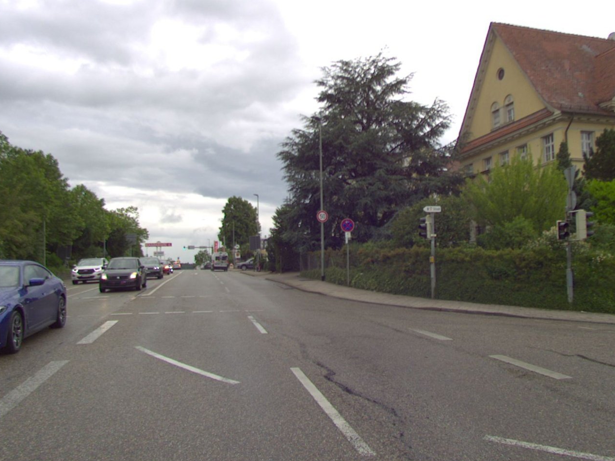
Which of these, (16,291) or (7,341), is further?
(16,291)

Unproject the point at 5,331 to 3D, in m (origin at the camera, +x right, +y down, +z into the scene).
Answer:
(-4.66, 1.52, 7.59)

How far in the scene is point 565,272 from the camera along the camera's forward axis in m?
14.7

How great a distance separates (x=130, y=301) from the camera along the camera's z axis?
16.0 meters

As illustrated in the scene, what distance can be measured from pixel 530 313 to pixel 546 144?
19.4 meters

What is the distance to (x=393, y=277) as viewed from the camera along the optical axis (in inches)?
747

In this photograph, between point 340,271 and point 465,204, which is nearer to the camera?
point 465,204

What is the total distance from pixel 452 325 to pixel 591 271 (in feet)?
23.0

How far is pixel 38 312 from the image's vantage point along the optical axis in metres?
8.82

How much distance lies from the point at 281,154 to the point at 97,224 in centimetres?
4173

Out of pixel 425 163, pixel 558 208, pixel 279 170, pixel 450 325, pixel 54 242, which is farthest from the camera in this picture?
pixel 54 242

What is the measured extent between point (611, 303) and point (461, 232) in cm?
604

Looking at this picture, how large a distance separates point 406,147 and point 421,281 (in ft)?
52.1

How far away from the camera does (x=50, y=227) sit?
1830 inches

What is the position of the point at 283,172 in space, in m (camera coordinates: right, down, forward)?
(-1.76, -4.11, 35.64)

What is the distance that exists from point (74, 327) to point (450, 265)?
11787 mm

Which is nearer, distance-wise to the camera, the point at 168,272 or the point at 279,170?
the point at 279,170

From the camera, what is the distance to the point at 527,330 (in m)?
9.59

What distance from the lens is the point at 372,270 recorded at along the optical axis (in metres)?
20.5

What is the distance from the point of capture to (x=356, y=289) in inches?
797

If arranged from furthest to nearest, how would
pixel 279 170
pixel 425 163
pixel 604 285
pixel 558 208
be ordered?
1. pixel 279 170
2. pixel 425 163
3. pixel 558 208
4. pixel 604 285

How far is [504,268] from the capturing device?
50.8 feet

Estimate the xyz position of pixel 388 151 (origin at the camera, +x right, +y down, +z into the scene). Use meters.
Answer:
(5.11, -4.84, 30.34)
